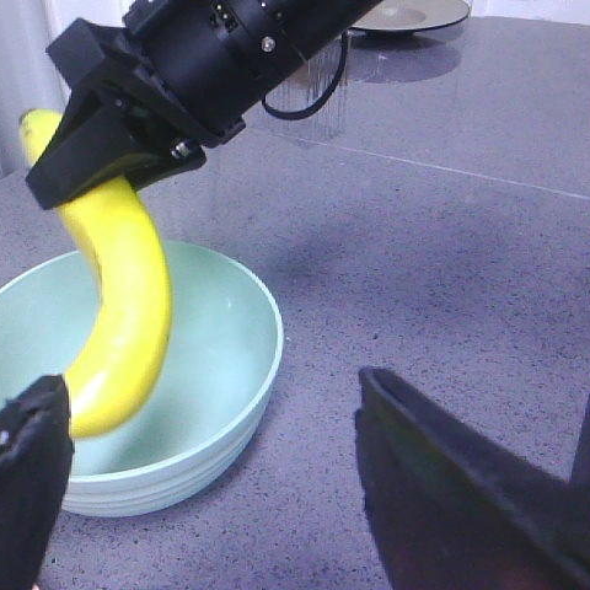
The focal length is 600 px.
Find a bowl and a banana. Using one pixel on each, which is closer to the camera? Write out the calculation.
Bowl: at (199, 418), depth ≈ 40.2 cm
Banana: at (112, 375), depth ≈ 25.9 cm
Comparison: 25.9 < 40.2
Closer to the camera: banana
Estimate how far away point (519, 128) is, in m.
0.722
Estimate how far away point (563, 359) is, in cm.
44.3
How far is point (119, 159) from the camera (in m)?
0.265
